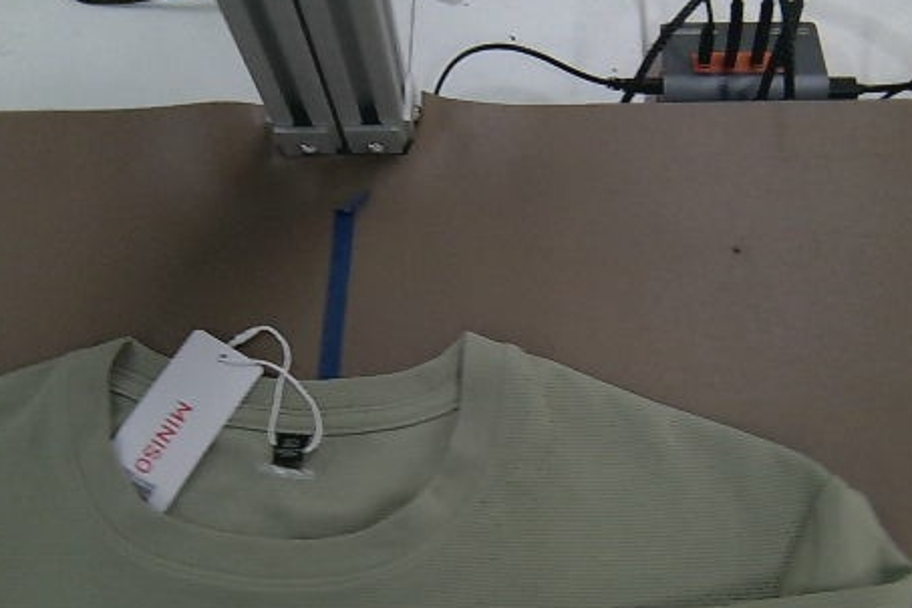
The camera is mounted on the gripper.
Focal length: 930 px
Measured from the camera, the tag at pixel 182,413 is 42.6cm away.
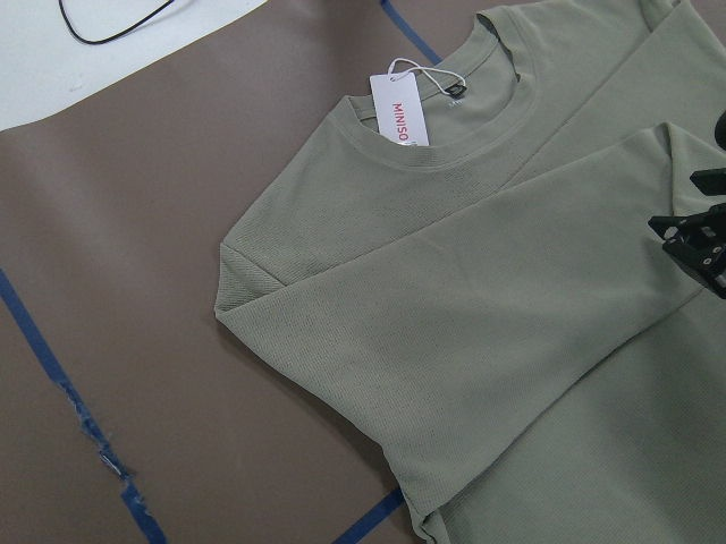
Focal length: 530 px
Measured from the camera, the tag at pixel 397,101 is 46.0cm away.
